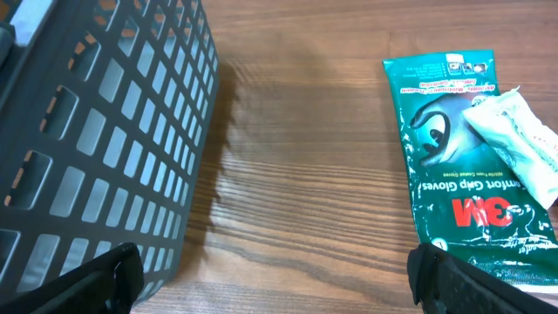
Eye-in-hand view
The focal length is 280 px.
1. In a left-to-right mirrored copy of this picture, which half holds the part of the grey basket at (109,83): left or right?
right
2. Does the green packet at (479,216) come before or after the image centre in a right-to-left scan?
before
